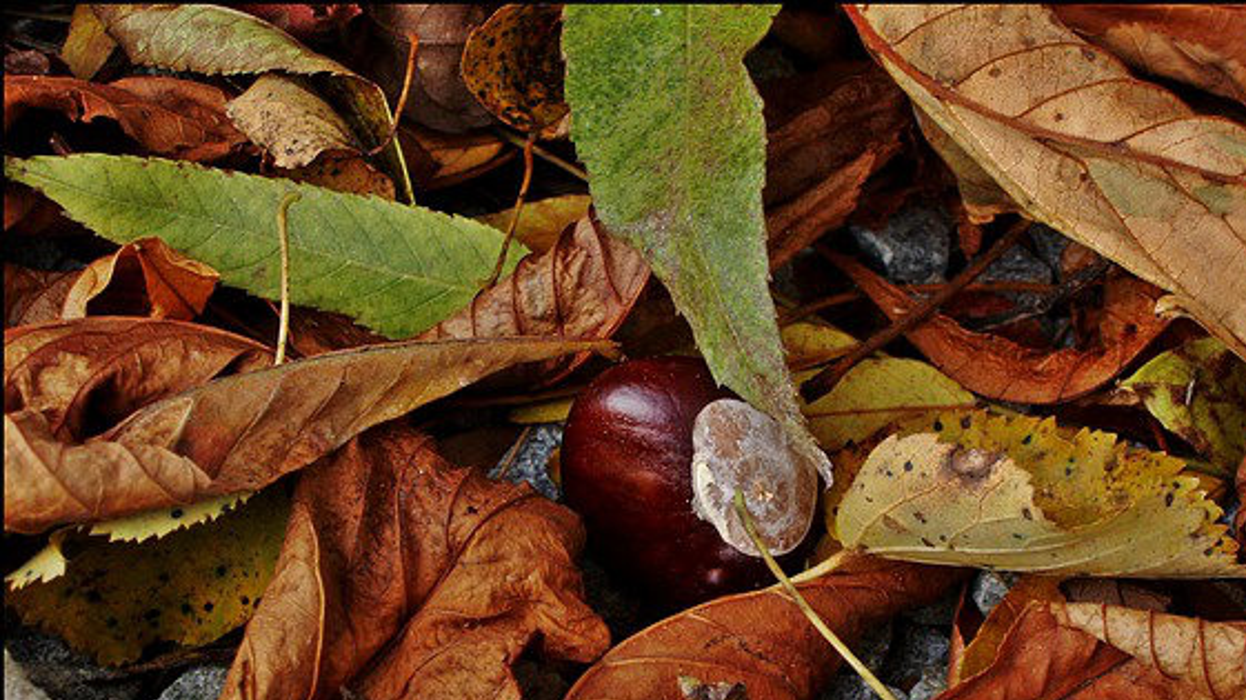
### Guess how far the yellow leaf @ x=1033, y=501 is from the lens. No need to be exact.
25 cm.

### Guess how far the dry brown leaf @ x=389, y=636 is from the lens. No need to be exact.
26 cm.

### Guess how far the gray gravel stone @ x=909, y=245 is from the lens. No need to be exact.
30 cm.

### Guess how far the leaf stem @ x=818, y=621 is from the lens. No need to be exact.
26 cm.

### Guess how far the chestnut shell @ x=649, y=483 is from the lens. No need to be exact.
27 cm.

